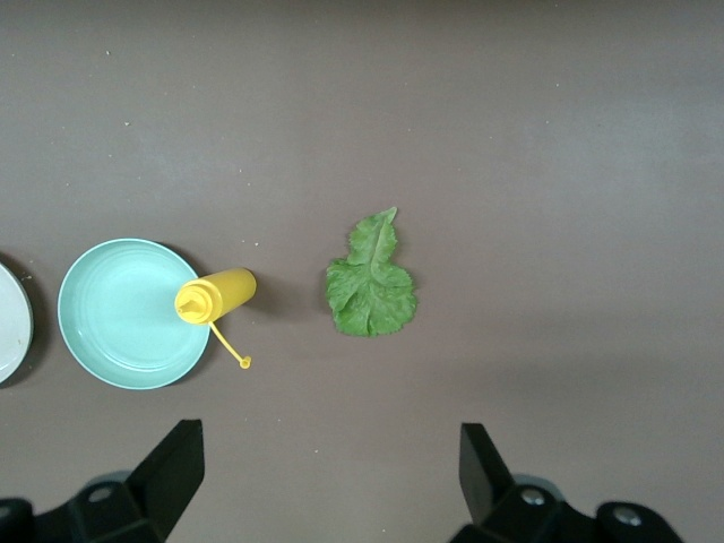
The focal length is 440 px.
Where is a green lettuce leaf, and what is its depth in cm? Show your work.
Position in the image: (373, 302)
Edges: (355, 226), (379, 334)
Size in pixels = √((379 − 355)² + (334 − 226)²) = 111 px
Physical size ≈ 14.5 cm
Distance = focal length × physical size ÷ size in pixels = 440 × 14.5 ÷ 111 = 57.5 cm
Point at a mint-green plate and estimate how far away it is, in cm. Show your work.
Position in the image: (121, 327)
Edges: (114, 240), (148, 388)
Size in pixels = √((148 − 114)² + (388 − 240)²) = 152 px
Physical size ≈ 19.7 cm
Distance = focal length × physical size ÷ size in pixels = 440 × 19.7 ÷ 152 = 57.0 cm
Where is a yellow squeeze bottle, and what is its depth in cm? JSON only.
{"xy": [209, 296], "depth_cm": 42.8}
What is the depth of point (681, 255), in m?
0.561
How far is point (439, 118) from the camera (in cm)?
54.7
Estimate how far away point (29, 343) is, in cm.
57.4
